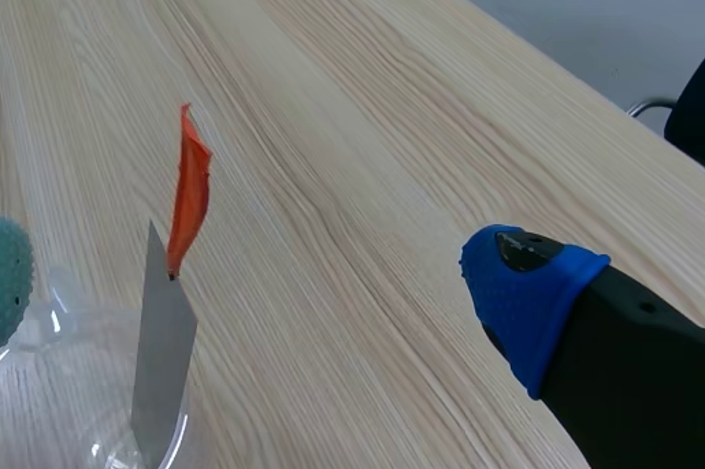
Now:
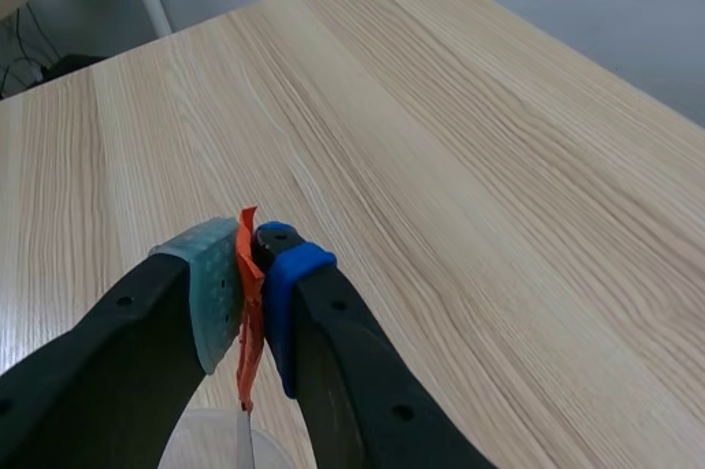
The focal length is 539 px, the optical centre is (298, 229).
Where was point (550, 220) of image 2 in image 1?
[418, 142]
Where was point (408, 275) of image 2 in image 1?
[292, 195]
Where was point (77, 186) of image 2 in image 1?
out of view
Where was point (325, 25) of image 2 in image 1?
out of view
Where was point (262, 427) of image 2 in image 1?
hidden
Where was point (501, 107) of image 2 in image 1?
[382, 41]
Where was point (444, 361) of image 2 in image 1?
[320, 267]
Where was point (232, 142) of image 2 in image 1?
[129, 80]
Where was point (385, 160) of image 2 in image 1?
[275, 93]
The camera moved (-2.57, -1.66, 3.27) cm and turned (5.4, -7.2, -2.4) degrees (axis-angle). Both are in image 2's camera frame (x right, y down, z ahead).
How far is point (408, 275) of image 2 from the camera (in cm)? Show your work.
In image 1: (292, 195)
Lens distortion: small
Corrected for the turn = (292, 195) rotated by (-5.4, 7.2, 2.4) degrees = (360, 247)
Parallax in x = 360 - 408 = -48 px
Pixels from centre = 360 - 298 = 62 px
Depth = (focal length · move right - pixels from centre · move ahead) / parallax = (539 · (-2.57) - 62 · 3.27) / (-48) = (-1385.23 - 202.74) / (-48) = -1587.97 / (-48) = 33.1 cm
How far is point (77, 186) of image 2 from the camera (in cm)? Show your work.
In image 1: out of view, so can't triangulate
Estimated depth ≈ 46.7 cm
